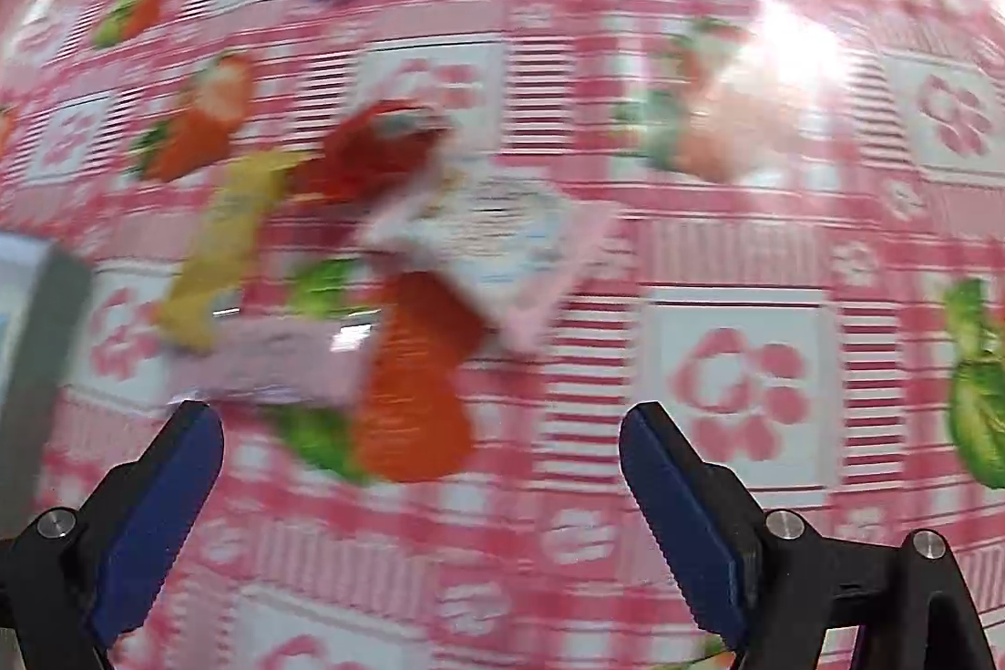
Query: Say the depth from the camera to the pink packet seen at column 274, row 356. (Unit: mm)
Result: The estimated depth of the pink packet seen at column 274, row 356 from the camera is 191 mm.
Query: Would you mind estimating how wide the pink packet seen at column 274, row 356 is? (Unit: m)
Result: Width-wise, the pink packet seen at column 274, row 356 comes in at 0.032 m.
